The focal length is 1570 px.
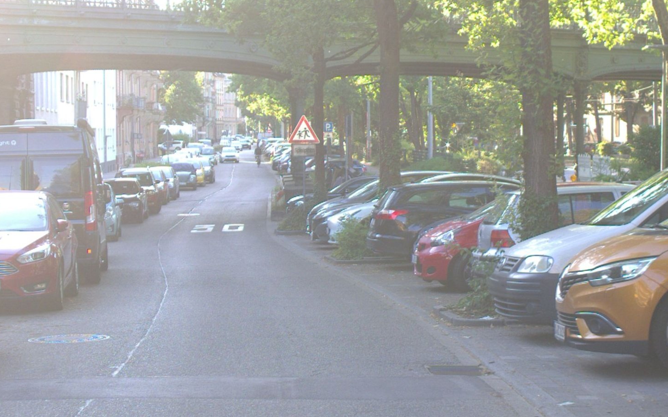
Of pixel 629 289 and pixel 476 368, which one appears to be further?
pixel 476 368

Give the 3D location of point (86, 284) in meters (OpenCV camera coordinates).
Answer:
(-3.40, 1.04, 21.54)

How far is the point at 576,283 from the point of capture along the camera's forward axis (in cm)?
1219

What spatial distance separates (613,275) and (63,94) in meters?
59.6

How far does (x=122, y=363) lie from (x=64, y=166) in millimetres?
11210

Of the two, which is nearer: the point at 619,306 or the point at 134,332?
the point at 619,306

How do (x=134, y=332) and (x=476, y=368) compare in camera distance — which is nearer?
(x=476, y=368)

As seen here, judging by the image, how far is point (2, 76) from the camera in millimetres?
54172

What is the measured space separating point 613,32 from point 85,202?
33.7 m

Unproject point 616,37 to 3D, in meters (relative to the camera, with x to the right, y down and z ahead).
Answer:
(9.59, -5.78, 53.64)

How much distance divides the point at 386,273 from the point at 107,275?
4.73m

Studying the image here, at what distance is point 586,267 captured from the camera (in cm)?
1230

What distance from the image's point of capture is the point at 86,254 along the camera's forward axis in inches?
829

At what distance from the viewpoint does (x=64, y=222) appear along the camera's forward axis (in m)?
19.6

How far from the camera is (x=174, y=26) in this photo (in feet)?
159

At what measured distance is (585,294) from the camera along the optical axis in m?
12.0

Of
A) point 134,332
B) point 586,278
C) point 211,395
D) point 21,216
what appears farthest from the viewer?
point 21,216

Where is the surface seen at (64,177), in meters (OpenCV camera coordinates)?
(-4.08, -0.47, 23.70)

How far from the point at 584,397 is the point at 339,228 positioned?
2090 cm

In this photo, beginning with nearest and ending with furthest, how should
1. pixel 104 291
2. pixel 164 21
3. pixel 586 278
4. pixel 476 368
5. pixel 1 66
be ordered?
1. pixel 586 278
2. pixel 476 368
3. pixel 104 291
4. pixel 164 21
5. pixel 1 66

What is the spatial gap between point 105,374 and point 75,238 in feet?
25.7

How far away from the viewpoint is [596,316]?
463 inches

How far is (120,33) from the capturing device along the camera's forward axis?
47.4 m
